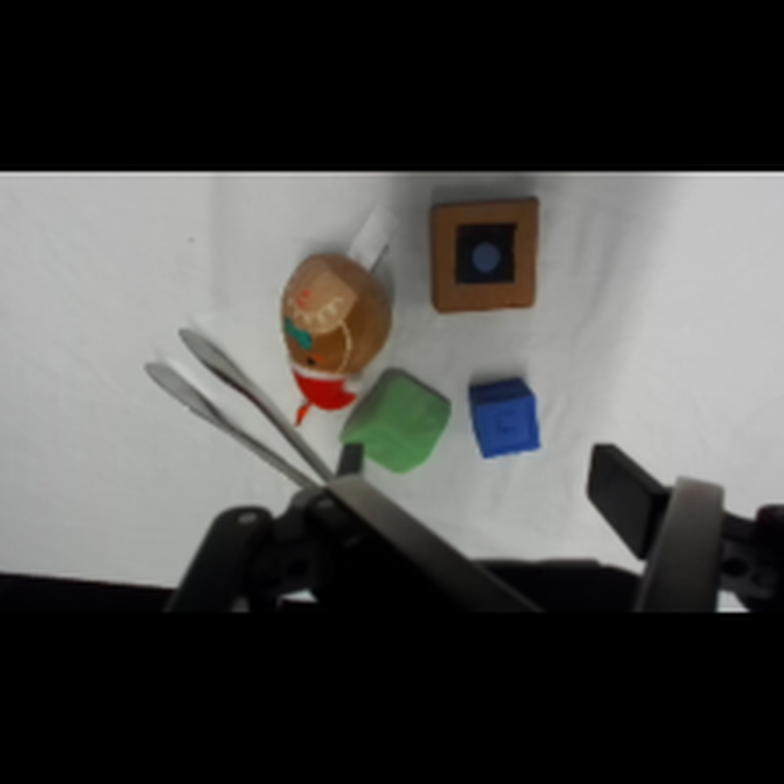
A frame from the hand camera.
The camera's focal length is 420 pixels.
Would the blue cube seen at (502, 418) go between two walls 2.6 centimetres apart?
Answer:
no
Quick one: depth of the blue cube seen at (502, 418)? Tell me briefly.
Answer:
It's 39.9 centimetres away.
